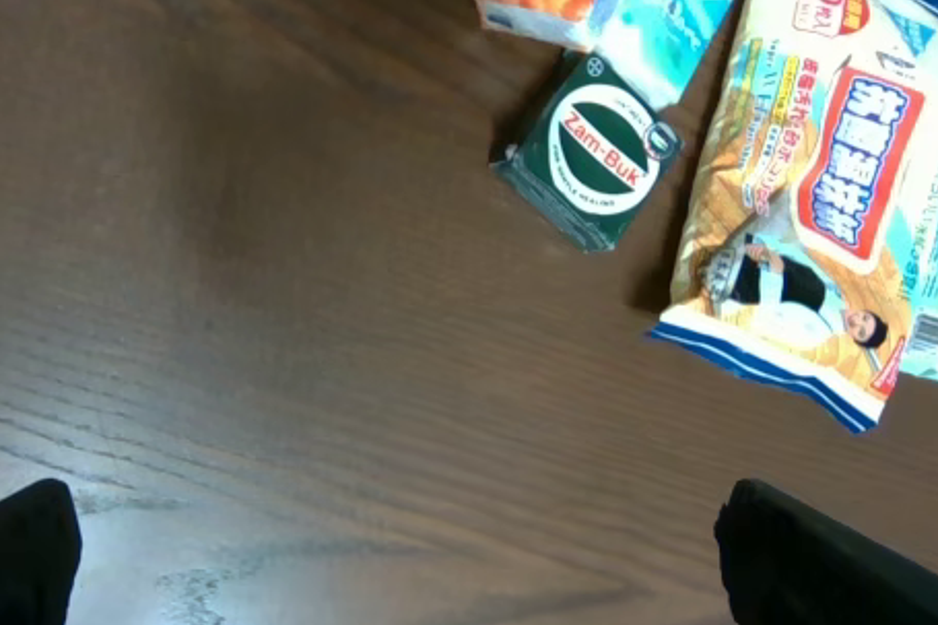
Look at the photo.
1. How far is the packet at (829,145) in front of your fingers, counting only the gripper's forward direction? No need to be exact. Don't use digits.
Twenty-two centimetres
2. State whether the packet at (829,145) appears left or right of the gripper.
Right
